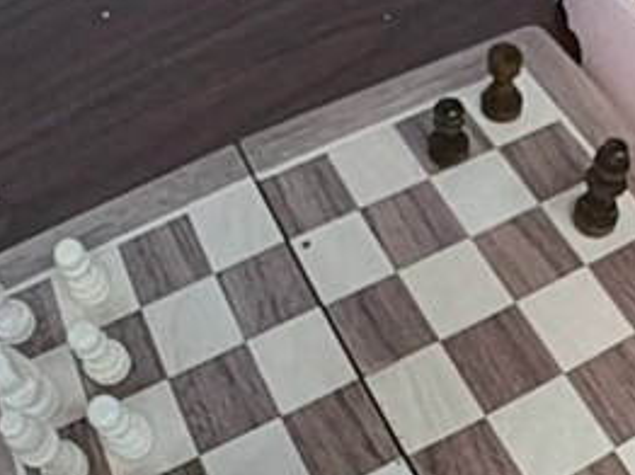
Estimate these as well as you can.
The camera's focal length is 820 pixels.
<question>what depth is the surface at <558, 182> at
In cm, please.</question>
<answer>29.6</answer>
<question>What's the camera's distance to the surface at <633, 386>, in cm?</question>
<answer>24.8</answer>
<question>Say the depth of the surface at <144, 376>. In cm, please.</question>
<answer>27.6</answer>
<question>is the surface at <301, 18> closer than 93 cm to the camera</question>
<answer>Yes</answer>
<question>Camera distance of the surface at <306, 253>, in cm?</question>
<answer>29.3</answer>
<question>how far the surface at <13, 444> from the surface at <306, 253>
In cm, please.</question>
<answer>12.3</answer>
